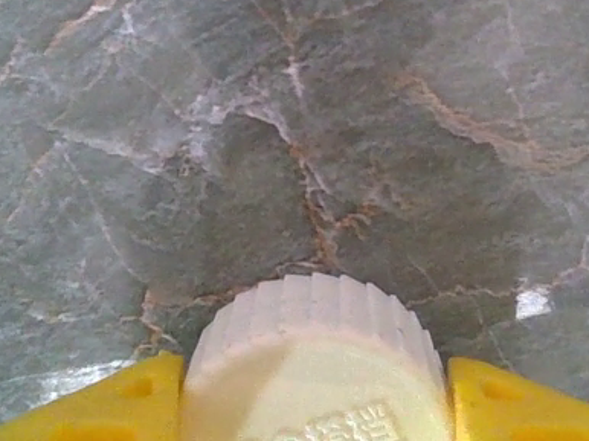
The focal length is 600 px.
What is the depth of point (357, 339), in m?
0.080
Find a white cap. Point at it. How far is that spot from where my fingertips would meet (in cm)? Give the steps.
Where the fingertips would meet: pixel (325, 391), depth ≈ 9.3 cm
White cap: pixel (319, 424), depth ≈ 8.4 cm
Forward = object depth − fingertip depth = 8.4 − 9.3 = -0.9 cm
Right of the fingertips ≈ -0.1 cm
Down from the fingertips ≈ 0.1 cm
Total distance = √(forward² + right² + down²) = √((-0.9)² + (-0.1)² + 0.1²) = 0.9 cm
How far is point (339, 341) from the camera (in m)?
0.080
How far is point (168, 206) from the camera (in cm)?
8.9
